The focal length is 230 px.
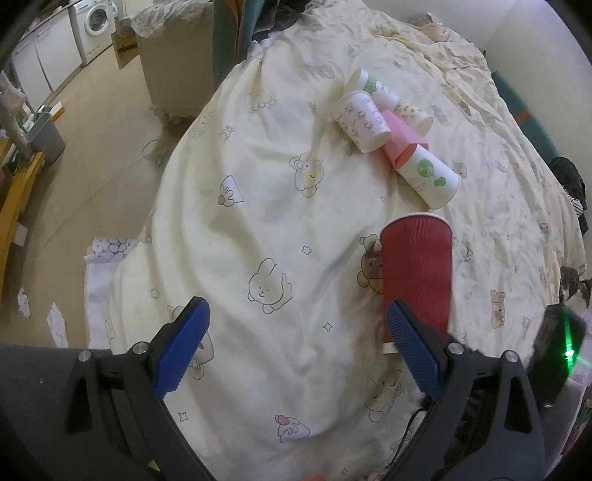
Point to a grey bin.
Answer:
[46,137]

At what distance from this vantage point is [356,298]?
0.225 meters

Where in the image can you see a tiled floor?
[93,155]

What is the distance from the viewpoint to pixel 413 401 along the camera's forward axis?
0.188 meters

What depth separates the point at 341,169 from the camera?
28.7cm

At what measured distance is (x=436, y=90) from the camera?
49.4 centimetres

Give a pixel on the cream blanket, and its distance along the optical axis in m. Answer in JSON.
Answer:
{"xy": [259, 229], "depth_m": 0.201}

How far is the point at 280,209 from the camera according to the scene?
23.4cm

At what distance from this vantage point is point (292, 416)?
0.138 meters

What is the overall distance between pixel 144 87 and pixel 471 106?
5.357 ft

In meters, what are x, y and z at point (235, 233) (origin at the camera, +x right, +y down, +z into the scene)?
(-0.053, -0.003, 0.191)

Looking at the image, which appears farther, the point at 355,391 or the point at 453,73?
the point at 453,73

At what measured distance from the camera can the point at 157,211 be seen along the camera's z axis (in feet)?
0.680

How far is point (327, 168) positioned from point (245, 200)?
129mm

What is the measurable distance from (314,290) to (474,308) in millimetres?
273

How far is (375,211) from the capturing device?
276mm

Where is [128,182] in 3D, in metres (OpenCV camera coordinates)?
(-0.698, -0.229, 0.733)

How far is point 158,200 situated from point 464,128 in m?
0.688

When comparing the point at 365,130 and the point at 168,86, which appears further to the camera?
the point at 168,86

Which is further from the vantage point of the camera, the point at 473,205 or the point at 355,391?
the point at 473,205
